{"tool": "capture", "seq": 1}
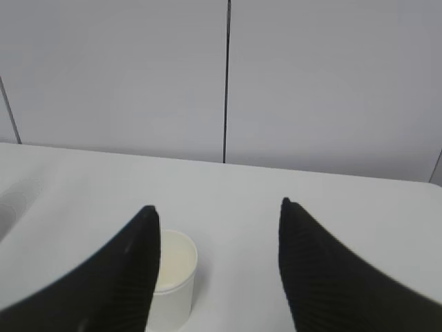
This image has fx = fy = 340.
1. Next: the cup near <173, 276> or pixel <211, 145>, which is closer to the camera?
The cup near <173, 276>.
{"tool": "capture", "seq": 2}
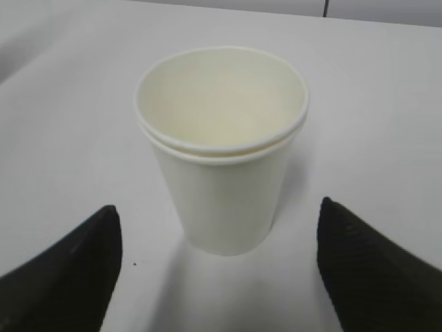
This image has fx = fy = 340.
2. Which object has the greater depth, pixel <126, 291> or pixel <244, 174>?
Pixel <126, 291>.
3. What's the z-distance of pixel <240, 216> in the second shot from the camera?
154 mm.
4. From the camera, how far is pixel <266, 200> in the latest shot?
160 mm.
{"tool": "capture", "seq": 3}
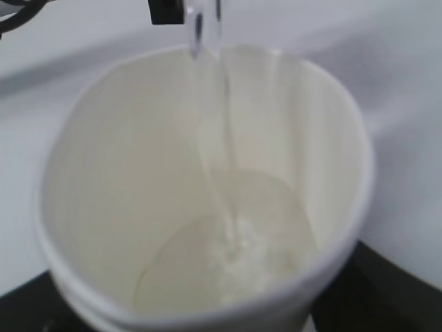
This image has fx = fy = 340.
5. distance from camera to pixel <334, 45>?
339 mm.
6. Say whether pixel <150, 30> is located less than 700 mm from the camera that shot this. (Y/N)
Y.
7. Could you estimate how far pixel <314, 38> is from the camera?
358 mm.
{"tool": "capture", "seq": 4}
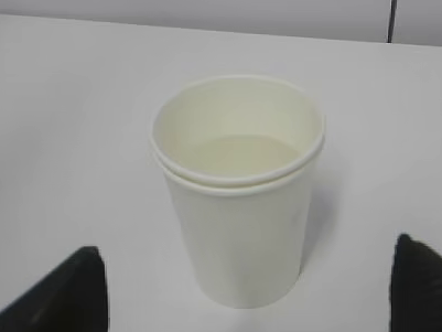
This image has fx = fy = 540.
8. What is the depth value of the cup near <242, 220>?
209 mm.
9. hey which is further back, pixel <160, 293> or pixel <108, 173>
Pixel <108, 173>.
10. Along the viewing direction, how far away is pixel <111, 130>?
384 mm.
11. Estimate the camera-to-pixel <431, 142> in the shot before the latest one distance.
224 mm.
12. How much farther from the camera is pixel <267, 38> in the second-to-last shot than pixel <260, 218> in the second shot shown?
210 mm.
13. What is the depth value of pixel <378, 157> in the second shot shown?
231 mm.
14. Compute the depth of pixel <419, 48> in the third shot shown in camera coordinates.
310 mm.
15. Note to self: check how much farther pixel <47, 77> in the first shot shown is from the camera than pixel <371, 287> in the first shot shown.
526 mm.
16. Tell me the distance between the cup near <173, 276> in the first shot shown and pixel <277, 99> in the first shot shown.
331 mm.
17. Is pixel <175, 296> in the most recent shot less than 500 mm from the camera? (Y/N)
Y.
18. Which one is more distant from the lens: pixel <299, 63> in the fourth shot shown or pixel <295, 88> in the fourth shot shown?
Pixel <299, 63> in the fourth shot shown.
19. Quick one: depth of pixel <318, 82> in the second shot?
301 mm.
